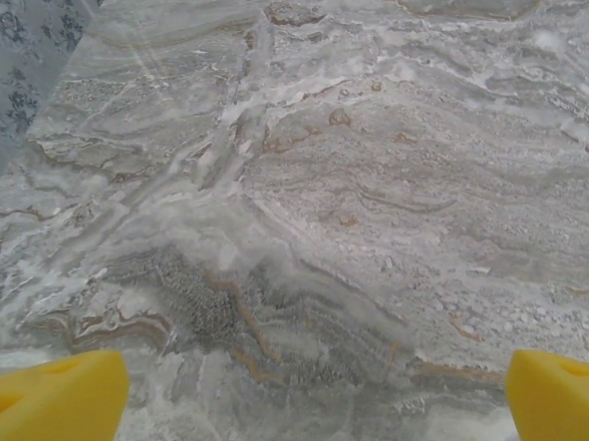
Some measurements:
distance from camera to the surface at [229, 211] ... 22.4 cm.
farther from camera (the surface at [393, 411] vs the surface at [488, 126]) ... The surface at [488, 126].
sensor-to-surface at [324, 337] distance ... 17.7 cm.
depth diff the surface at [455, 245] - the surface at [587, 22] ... -5.8 cm.
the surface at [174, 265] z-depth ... 21.3 cm.
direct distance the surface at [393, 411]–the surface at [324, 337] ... 4.2 cm.
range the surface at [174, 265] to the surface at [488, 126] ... 19.0 cm.
